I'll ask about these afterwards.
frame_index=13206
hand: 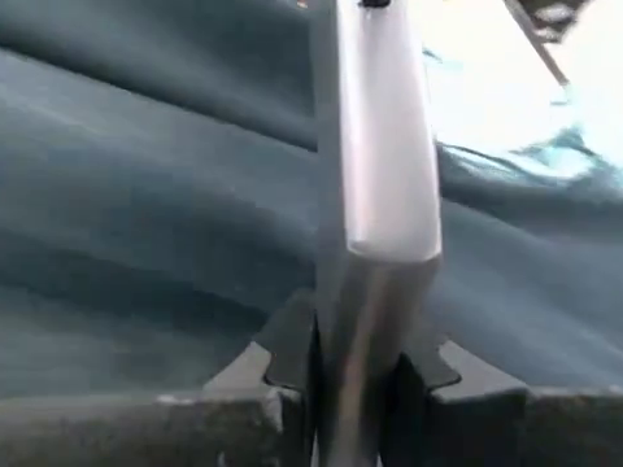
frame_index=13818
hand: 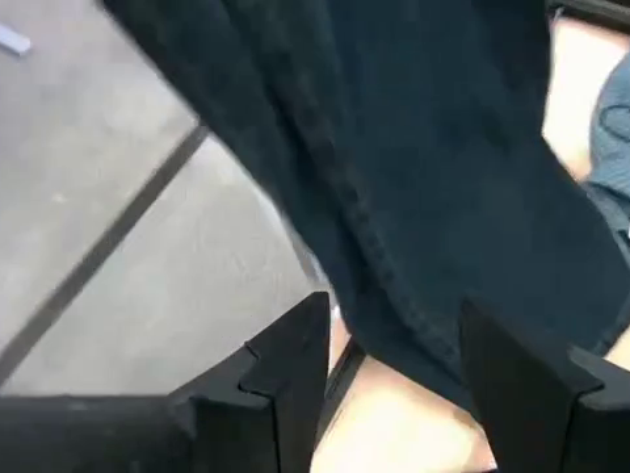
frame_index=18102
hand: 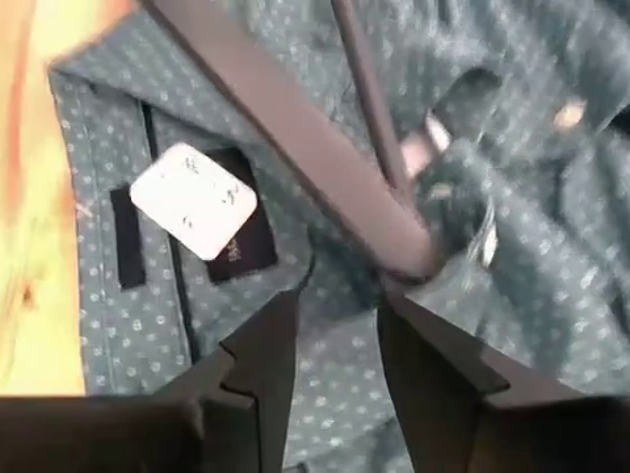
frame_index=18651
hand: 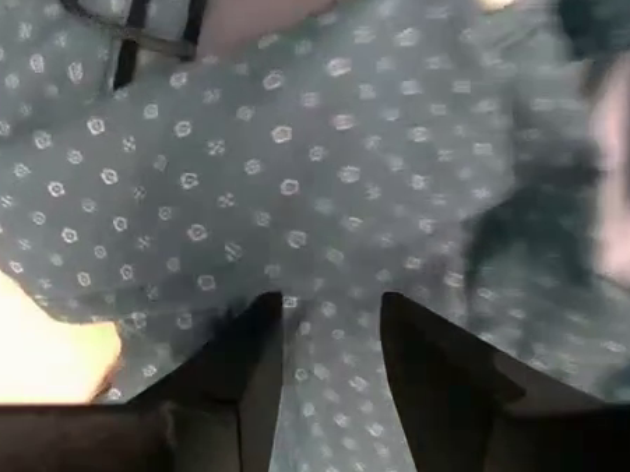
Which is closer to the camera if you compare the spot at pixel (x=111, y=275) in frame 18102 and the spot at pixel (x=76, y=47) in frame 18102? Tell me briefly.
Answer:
The spot at pixel (x=111, y=275) in frame 18102, by the look of it.
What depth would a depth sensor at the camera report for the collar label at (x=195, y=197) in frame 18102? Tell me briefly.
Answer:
Approximately 0.193 meters.
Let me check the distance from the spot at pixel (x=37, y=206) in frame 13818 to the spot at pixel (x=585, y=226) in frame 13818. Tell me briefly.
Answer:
1.701 meters or so.
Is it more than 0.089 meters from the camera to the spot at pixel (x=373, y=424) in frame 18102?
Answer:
yes
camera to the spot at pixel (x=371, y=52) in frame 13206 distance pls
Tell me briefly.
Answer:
0.065 meters or so.
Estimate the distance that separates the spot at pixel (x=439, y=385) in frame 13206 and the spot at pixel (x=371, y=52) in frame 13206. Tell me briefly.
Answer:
Approximately 0.051 meters.
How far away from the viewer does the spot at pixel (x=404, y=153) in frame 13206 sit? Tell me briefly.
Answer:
Close to 0.062 meters.
